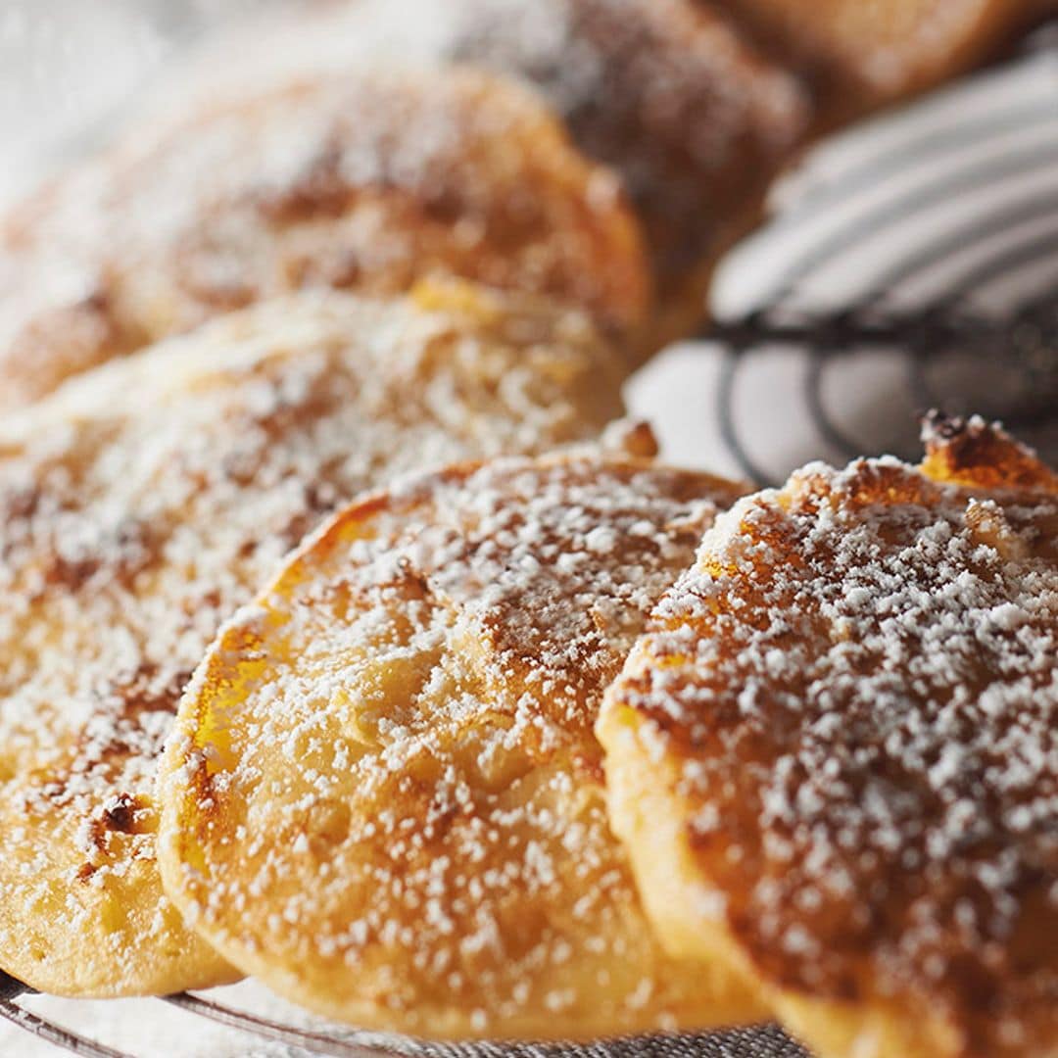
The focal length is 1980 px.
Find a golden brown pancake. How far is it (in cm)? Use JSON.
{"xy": [438, 762], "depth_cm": 23.0}
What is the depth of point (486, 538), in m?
0.255
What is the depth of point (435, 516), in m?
0.260
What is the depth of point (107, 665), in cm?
27.1
